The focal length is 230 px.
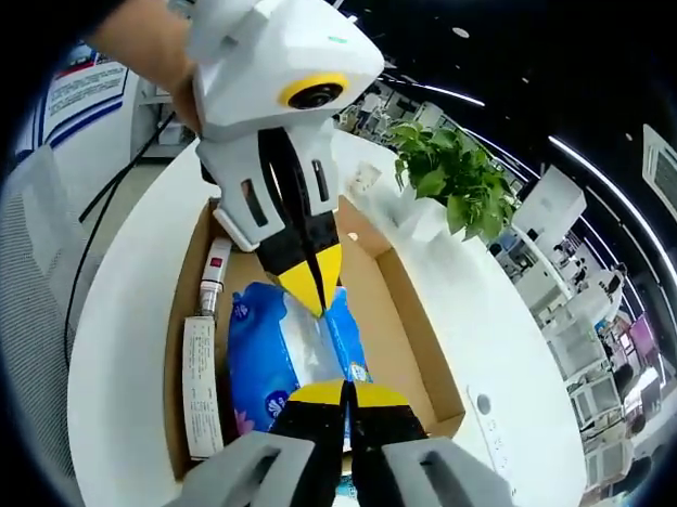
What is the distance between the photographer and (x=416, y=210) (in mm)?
537

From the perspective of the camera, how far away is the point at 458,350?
347 mm

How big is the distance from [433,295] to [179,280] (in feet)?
1.430

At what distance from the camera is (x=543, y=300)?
1.968 m

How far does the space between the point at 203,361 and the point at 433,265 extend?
516mm

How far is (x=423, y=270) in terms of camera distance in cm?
49.2

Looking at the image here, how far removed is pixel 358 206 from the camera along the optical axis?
1.937ft

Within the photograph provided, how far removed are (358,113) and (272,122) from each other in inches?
222.10

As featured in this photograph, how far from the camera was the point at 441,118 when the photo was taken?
4.984 meters

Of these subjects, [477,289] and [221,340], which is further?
[477,289]

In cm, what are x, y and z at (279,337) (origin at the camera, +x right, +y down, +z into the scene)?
(-3.7, 5.1, 13.0)

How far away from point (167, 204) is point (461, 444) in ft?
2.053

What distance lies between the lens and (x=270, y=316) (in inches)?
5.43

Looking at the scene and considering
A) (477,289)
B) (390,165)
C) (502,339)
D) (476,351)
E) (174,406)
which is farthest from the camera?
(390,165)

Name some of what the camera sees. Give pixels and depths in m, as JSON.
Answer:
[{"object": "small tube", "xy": [213, 284], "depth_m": 0.232}, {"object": "long white carton", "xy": [201, 384], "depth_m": 0.127}, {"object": "potted green plant", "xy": [452, 194], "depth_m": 0.434}]

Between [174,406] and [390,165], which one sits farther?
[390,165]

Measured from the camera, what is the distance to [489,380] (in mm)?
316

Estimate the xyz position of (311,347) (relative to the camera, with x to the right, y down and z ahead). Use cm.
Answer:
(-1.7, 5.9, 13.6)
